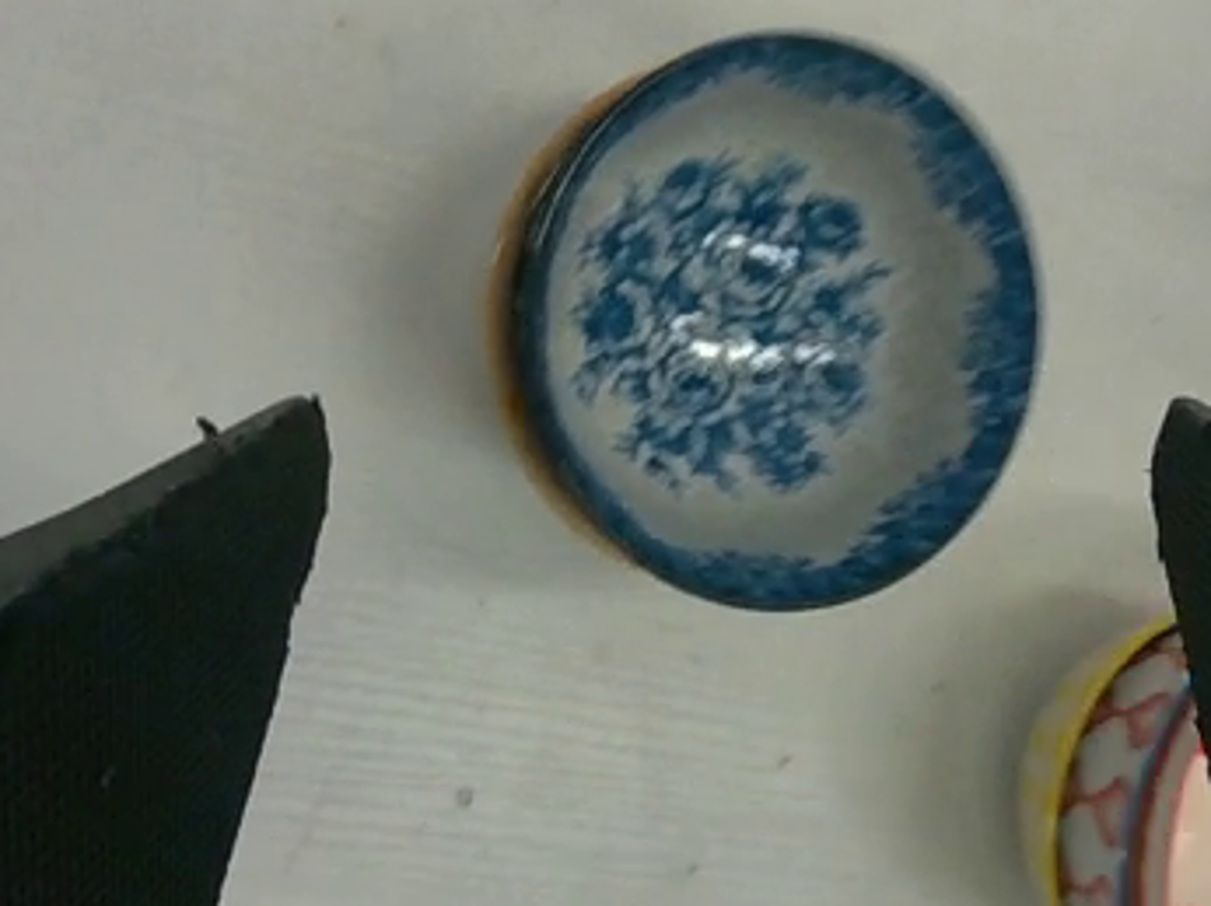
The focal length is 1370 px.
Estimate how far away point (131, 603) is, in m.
0.110
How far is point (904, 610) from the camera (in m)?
0.386
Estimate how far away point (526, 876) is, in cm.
33.5
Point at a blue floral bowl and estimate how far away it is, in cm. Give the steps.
Position in the image: (771, 295)
Endpoints: (587, 516), (970, 133)
Size in the image = √((970 - 587)² + (516 - 133)²) = 542 px
True size ≈ 11.7 cm
Distance = focal length · true size / size in the image = 1370 · 11.7 / 542 = 29.6 cm
